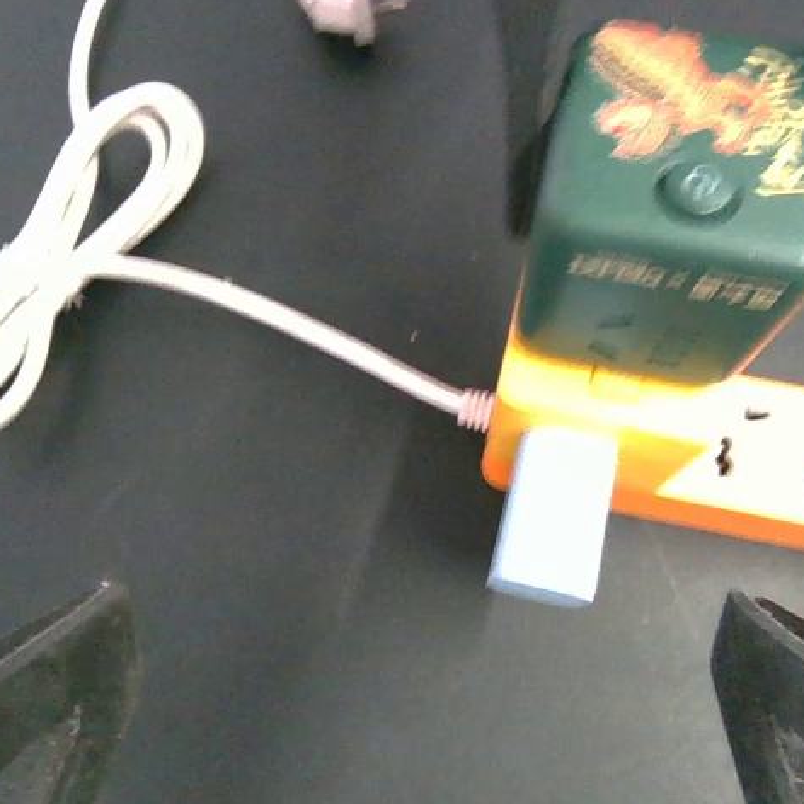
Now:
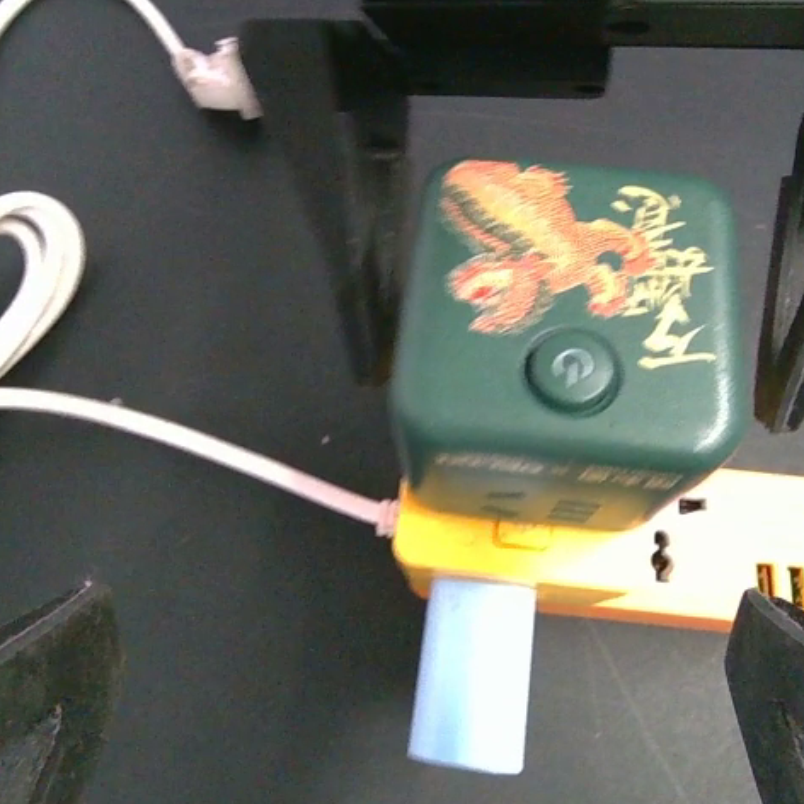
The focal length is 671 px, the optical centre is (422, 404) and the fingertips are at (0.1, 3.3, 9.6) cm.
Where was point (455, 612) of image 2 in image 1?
[549, 453]
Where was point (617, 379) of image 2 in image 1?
[738, 197]
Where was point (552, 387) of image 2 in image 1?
[681, 200]
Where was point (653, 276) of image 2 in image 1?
[769, 127]
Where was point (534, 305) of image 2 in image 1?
[664, 142]
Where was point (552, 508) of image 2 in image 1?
[653, 346]
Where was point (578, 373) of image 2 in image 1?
[703, 192]
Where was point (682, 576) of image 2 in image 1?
[742, 476]
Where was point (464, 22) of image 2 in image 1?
out of view
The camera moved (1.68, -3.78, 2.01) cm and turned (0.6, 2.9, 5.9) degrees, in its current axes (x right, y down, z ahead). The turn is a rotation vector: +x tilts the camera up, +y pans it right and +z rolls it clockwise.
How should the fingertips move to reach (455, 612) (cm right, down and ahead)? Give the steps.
In image 1: (549, 453)
Lens distortion: small
Corrected for the turn = (549, 453) rotated by (-0.6, -2.9, -5.9) degrees = (519, 448)
Shift in y = 448 − 612 = -164 px
Pixels from centre = 448 − 404 = 44 px
Depth = (focal length × move down − pixels from centre × move ahead) / shift = (671 × (-3.78) − 44 × 2.01) / (-164) = (-2536.38 − 88.44) / (-164) = -2624.82 / (-164) = 16.0 cm
Right of the camera = (x − centre x) × depth / focal length = (455 − 422) × 16.0 / 671 = 0.8 cm
Down from the camera = (y − centre y) × depth / focal length = (612 − 404) × 16.0 / 671 = 5.0 cm
Offset = (right, down, depth) − fingertips = (0.8, 5.0, 16.0) − (0.1, 3.3, 9.6) = (0.7, 1.7, 6.4) cm
Would the fingertips close on that exact spot? no
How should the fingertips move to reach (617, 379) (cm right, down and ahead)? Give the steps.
In image 1: (738, 197)
Lens distortion: small
Corrected for the turn = (738, 197) rotated by (-0.6, -2.9, -5.9) degrees = (675, 180)
Shift in y = 180 − 379 = -199 px
Pixels from centre = 180 − 404 = -224 px
Depth = (focal length × move down − pixels from centre × move ahead) / shift = (671 × (-3.78) − (-224) × 2.01) / (-199) = (-2536.38 − (-450.24)) / (-199) = -2086.14 / (-199) = 10.5 cm
Right of the camera = (x − centre x) × depth / focal length = (617 − 422) × 10.5 / 671 = 3.1 cm
Down from the camera = (y − centre y) × depth / focal length = (379 − 404) × 10.5 / 671 = -0.4 cm
Offset = (right, down, depth) − fingertips = (3.1, -0.4, 10.5) − (0.1, 3.3, 9.6) = (3.0, -3.7, 0.9) cm
Would the fingertips close on that exact spot? no
